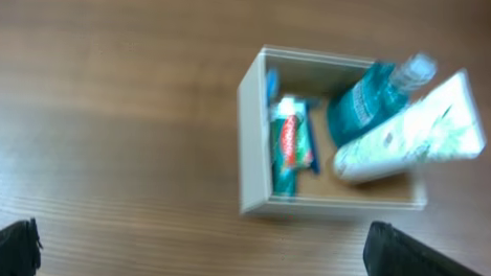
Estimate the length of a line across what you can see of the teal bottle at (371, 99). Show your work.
Real size ≈ 15.5 cm
Edge pixels: (330, 135), (425, 55)
Size in pixels = √((425 − 330)² + (135 − 55)²) = 124 px
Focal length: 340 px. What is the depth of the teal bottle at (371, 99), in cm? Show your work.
Depth = focal length × real size / size in pixels = 340 × 15.5 / 124 = 42.5 cm
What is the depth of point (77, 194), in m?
0.41
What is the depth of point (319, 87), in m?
0.49
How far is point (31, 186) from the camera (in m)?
0.40
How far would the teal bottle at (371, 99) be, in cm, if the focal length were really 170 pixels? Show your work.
Depth = focal length × real size / size in pixels = 170 × 15.5 / 124 = 21.2 cm
